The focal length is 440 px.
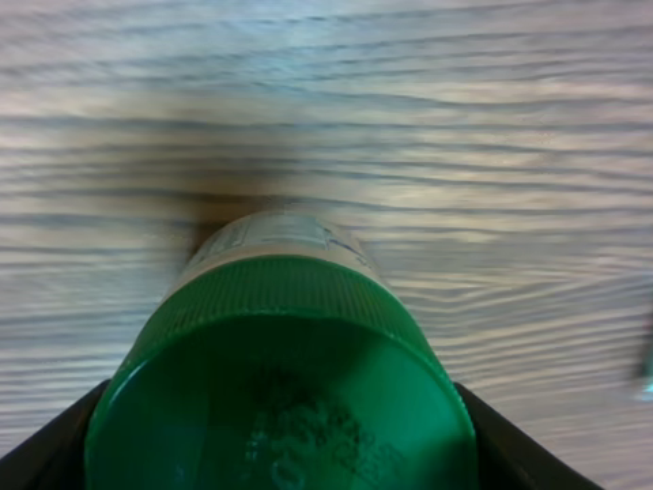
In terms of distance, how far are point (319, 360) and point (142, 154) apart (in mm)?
101

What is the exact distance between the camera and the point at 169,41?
129mm

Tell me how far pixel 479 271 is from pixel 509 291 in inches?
0.61

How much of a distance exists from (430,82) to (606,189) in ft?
0.259

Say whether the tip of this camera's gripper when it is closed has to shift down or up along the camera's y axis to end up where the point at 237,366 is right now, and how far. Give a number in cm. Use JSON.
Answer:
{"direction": "up", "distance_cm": 1.6}

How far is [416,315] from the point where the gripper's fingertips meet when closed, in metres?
0.084

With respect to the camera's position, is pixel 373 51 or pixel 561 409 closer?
pixel 373 51

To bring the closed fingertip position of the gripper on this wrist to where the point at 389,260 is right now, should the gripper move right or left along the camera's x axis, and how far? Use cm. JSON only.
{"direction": "right", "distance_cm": 3.0}

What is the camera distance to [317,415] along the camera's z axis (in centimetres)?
6.8

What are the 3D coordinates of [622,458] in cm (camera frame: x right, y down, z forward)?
(12.9, 9.3, 20.3)

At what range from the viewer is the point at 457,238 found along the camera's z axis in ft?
0.535

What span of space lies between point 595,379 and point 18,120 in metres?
0.233

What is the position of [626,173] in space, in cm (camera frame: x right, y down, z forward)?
(11.0, -2.6, 17.0)

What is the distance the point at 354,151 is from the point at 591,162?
0.288ft

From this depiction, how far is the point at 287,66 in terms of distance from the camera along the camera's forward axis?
0.138 m

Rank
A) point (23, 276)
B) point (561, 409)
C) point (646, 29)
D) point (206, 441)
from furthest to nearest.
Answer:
point (561, 409), point (646, 29), point (23, 276), point (206, 441)

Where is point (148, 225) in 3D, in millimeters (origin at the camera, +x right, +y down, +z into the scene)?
(-58, -6, 141)

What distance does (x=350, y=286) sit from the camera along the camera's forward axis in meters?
0.080

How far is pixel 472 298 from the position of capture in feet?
0.558

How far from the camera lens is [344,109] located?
5.69 inches

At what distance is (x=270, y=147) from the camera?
14.3 cm

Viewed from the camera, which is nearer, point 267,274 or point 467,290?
point 267,274

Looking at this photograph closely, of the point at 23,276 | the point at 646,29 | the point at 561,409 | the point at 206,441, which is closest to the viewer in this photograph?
the point at 206,441

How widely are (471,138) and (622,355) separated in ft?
0.374

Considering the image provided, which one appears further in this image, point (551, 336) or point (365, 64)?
point (551, 336)

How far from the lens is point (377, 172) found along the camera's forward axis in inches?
5.97

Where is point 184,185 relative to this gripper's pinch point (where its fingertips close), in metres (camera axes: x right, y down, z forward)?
(-0.038, -0.054, 0.045)
